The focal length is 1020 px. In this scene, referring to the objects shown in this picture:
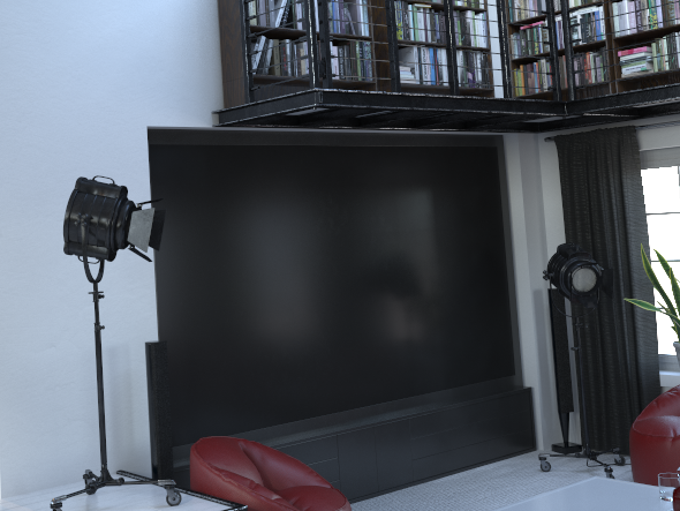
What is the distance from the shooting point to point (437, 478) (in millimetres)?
7360

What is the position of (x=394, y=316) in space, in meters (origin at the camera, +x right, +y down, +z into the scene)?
(0.38, 0.42, 7.24)

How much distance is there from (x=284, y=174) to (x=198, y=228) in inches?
30.1

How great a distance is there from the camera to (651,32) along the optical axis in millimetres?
7198

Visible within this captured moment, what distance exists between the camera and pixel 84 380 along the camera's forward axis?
5.48 metres

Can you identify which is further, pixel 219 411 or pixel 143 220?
pixel 219 411

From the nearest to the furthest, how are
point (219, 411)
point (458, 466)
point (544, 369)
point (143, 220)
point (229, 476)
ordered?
point (143, 220)
point (229, 476)
point (219, 411)
point (458, 466)
point (544, 369)

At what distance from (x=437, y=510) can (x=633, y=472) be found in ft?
4.28

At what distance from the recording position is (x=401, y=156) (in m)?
7.34

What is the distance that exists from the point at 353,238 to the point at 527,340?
1930 mm

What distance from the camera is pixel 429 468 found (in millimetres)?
7323

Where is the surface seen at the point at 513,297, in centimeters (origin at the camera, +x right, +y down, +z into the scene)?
(133, 31, 812)

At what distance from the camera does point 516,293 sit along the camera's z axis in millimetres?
8178

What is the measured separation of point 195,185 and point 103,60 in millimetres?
975

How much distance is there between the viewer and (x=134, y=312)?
5.69 meters

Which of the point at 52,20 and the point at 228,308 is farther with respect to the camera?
the point at 228,308

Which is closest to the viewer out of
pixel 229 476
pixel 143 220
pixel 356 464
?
pixel 143 220

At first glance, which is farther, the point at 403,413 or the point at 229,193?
the point at 403,413

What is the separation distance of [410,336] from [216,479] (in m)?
2.57

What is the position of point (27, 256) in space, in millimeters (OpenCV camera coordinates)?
(-1635, 11, 5260)

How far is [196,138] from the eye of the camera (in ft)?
20.1

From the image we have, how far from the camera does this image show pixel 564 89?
7674 millimetres

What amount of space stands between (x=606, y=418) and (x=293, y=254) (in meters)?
2.82
